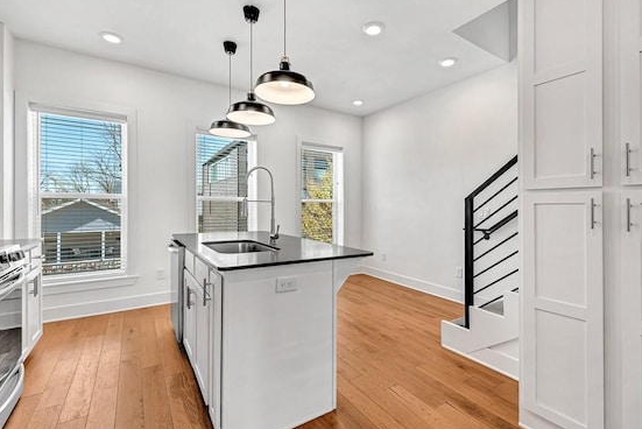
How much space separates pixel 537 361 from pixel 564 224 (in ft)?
2.49

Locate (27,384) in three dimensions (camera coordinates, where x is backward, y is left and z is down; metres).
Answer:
(-2.26, 2.00, 1.16)

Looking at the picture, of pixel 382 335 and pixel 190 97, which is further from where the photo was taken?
pixel 190 97

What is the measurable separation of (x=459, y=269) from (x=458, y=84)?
7.83 ft

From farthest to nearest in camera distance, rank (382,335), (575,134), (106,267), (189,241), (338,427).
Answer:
1. (106,267)
2. (382,335)
3. (189,241)
4. (338,427)
5. (575,134)

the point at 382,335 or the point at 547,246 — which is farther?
the point at 382,335

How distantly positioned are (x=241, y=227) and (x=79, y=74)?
8.23 feet

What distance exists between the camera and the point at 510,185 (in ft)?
11.2

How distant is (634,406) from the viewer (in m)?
1.36

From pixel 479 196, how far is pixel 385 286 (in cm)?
196

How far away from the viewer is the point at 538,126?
1654 mm

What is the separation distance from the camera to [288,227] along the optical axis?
194 inches

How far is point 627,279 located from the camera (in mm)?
1374

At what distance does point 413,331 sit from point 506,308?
3.31 feet

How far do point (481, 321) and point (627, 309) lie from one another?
1.19 meters

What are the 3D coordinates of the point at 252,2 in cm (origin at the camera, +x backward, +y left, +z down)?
(-251, 55, -170)

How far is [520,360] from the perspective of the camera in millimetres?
1756

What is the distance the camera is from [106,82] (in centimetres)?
362

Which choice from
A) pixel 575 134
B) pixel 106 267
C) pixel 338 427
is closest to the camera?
pixel 575 134

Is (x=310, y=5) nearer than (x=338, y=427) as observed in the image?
No

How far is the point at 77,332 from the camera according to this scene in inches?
124

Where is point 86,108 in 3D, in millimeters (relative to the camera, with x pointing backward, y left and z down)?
(-3511, 2542, -1153)

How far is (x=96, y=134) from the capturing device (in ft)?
12.0
